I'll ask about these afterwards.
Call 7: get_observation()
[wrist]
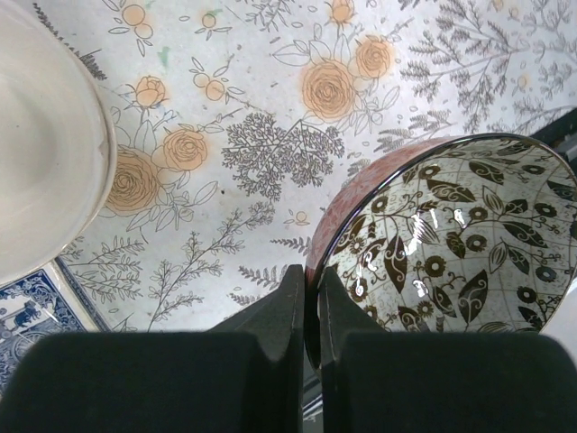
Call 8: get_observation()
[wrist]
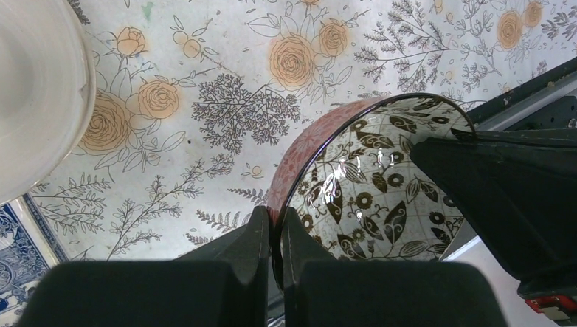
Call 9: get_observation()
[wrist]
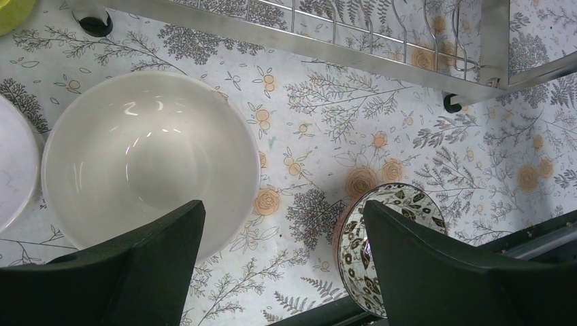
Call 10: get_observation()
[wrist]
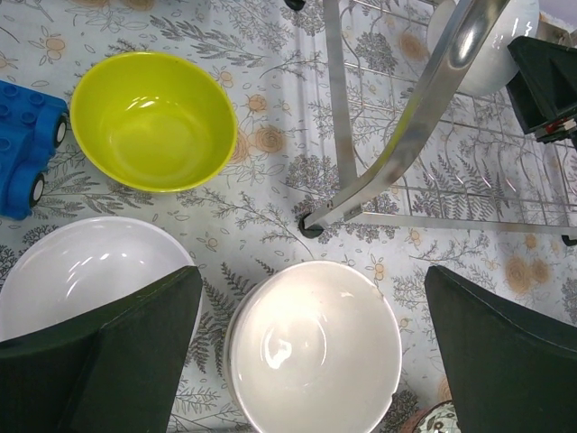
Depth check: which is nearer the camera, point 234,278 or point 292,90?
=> Point 234,278, it seems.
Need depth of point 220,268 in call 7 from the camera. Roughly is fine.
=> Maybe 270 millimeters.
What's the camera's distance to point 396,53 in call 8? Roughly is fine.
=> Point 396,53 in call 8 sits about 291 millimeters away.
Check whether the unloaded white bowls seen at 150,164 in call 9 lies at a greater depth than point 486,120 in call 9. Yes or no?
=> No
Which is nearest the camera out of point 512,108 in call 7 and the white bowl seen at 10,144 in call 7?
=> That's the white bowl seen at 10,144 in call 7.
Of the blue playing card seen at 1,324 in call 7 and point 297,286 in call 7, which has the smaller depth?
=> Point 297,286 in call 7, it seems.
